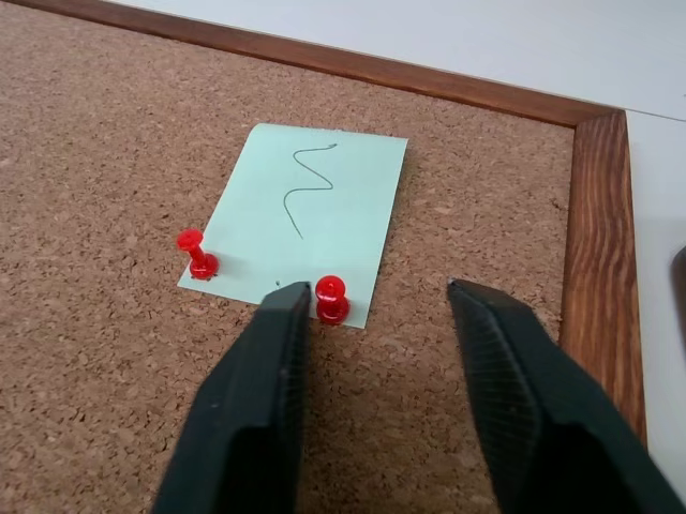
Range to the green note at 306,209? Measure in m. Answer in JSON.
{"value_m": 0.124}

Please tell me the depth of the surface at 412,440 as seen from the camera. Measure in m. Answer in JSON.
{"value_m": 0.087}

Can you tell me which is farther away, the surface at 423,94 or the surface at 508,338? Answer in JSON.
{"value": "surface at 423,94"}

